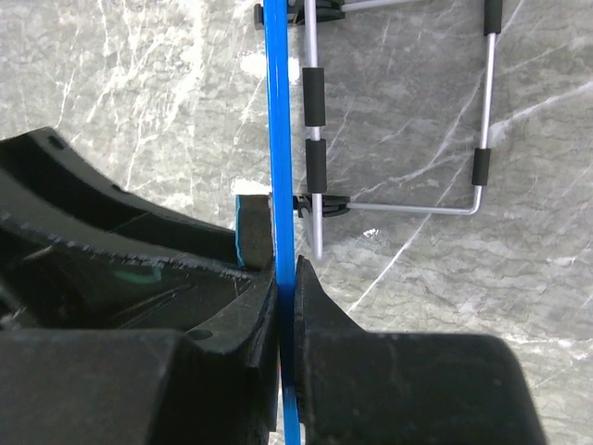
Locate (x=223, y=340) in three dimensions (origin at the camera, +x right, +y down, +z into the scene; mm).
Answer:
(-15, 23, 68)

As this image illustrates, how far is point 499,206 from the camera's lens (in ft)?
0.871

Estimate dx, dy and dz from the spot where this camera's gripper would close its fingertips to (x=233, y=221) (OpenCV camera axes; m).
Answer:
(-0.066, -0.018, 0.224)

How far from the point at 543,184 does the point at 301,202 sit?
7.20 inches

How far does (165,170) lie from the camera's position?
39.5 cm

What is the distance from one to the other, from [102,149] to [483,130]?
406mm

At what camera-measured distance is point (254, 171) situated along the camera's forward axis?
1.139ft

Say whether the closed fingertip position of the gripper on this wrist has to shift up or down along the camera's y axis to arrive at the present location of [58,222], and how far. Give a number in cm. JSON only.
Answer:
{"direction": "up", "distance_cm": 1.8}

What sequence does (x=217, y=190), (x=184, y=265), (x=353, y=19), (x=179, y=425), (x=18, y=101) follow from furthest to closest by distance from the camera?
1. (x=18, y=101)
2. (x=217, y=190)
3. (x=353, y=19)
4. (x=184, y=265)
5. (x=179, y=425)

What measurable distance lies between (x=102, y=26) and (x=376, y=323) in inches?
16.18

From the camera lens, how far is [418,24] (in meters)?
0.256

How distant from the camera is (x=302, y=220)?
1.108 feet

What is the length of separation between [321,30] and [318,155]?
0.099 m

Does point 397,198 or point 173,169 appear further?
point 173,169

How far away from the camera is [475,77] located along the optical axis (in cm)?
25.0

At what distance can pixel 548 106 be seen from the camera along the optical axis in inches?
9.33

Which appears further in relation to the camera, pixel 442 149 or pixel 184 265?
pixel 442 149

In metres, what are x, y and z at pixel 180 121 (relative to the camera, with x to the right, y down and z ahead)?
(-0.126, -0.100, 0.369)

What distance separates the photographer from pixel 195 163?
375 millimetres

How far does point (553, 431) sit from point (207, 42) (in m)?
0.446

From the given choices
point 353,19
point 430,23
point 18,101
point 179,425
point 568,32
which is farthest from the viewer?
point 18,101

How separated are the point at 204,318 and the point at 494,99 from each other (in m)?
0.234

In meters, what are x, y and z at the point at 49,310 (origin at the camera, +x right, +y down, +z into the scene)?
(-0.091, 0.032, 0.128)

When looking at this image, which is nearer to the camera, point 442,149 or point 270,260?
point 270,260

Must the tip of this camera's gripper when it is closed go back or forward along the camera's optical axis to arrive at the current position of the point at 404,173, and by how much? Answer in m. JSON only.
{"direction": "forward", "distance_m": 0.139}

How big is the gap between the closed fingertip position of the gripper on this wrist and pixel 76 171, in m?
0.102

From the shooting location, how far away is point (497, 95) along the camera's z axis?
247 millimetres
